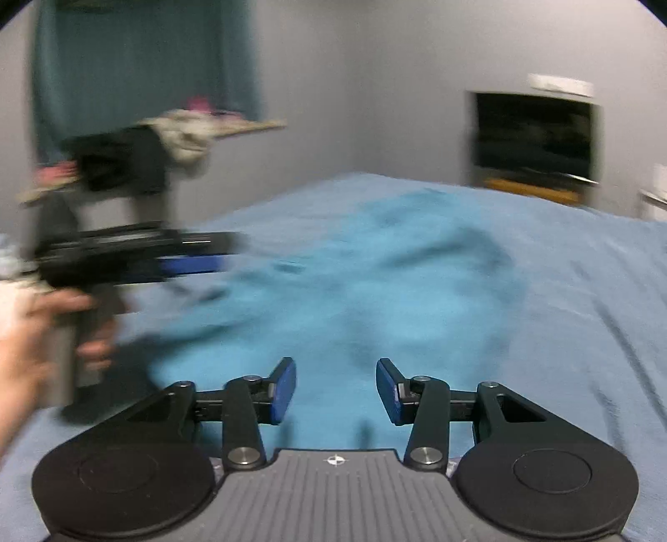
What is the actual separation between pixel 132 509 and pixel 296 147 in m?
2.285

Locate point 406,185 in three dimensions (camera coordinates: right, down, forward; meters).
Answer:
(0.232, -0.357, 0.968)

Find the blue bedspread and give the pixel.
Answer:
(584, 271)

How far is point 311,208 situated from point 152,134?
3.838ft

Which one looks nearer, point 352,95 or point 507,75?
point 507,75

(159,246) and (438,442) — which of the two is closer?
(438,442)

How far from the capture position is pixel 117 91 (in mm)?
1227

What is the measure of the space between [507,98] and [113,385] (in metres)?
2.028

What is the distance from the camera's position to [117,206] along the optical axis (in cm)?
136.1

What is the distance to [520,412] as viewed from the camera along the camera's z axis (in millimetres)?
77

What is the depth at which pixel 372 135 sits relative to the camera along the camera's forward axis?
235.5 cm

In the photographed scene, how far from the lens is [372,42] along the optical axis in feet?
6.210

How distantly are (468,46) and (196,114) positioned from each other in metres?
1.787

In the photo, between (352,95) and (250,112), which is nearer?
(250,112)

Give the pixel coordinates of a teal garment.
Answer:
(375, 292)

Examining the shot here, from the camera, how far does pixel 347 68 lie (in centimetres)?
202.3

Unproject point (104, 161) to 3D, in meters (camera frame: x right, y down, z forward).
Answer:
(-1.182, -0.673, 1.158)

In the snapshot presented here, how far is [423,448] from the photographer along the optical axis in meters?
0.061

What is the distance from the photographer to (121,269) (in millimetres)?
196

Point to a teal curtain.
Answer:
(142, 54)
